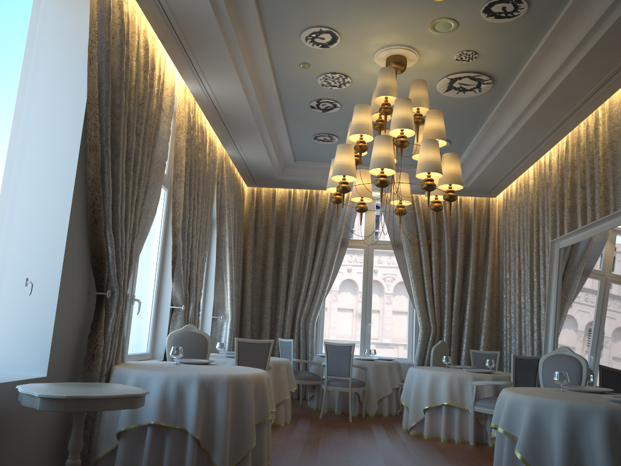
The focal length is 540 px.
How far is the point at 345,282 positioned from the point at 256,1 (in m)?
12.8

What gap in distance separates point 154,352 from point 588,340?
17.0 ft

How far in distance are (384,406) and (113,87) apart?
20.5 feet

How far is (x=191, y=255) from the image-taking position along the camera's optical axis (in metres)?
7.14

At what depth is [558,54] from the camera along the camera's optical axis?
564 centimetres

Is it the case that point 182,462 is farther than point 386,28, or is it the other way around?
point 386,28

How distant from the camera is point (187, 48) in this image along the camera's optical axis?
5642 mm

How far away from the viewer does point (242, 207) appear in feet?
34.6

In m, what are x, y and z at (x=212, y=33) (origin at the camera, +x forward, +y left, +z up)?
(5.31, 0.97, 1.97)

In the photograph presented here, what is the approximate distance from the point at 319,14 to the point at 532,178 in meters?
5.35

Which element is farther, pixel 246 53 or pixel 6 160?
pixel 246 53

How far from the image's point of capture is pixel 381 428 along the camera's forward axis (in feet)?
24.1

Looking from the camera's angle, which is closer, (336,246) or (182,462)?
(182,462)

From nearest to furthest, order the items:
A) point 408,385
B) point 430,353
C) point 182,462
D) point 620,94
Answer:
1. point 182,462
2. point 620,94
3. point 408,385
4. point 430,353

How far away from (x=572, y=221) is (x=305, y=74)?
4.08 metres

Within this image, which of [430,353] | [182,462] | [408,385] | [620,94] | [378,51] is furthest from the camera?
[430,353]

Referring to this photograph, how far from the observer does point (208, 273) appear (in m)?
9.46

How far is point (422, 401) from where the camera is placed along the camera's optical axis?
702cm

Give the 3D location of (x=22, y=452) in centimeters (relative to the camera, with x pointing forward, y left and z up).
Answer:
(379, 203, -155)

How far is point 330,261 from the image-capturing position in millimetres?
10431

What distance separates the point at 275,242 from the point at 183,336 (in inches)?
194

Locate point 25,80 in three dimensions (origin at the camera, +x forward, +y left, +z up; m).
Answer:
(4.54, 2.41, 1.29)

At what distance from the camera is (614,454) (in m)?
3.63
